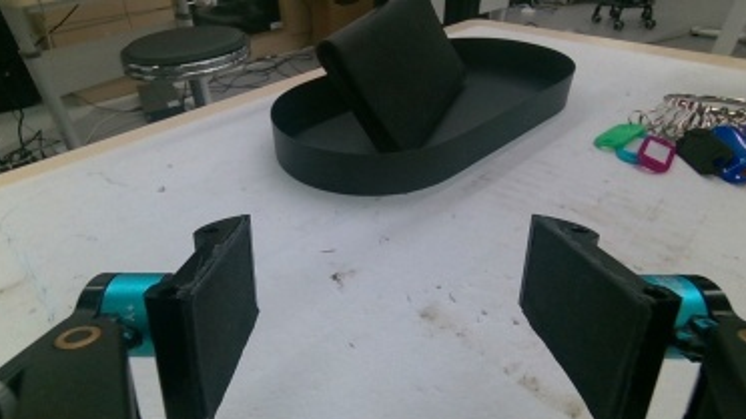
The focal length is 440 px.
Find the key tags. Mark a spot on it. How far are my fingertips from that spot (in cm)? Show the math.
Where the fingertips would meet: at (388, 269), depth ≈ 11.4 cm
Key tags: at (696, 149), depth ≈ 29.5 cm
Ahead = object depth - fingertip depth = 29.5 - 11.4 = 18.1 cm
Right of the fingertips ≈ 22.6 cm
Down from the fingertips ≈ -7.0 cm
Straight-line distance = √(ahead² + right² + down²) = √(18.1² + 22.6² + (-7.0)²) = 29.8 cm
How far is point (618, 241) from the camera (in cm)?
23.8
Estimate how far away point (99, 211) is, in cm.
28.7
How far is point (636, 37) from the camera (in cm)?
261.2
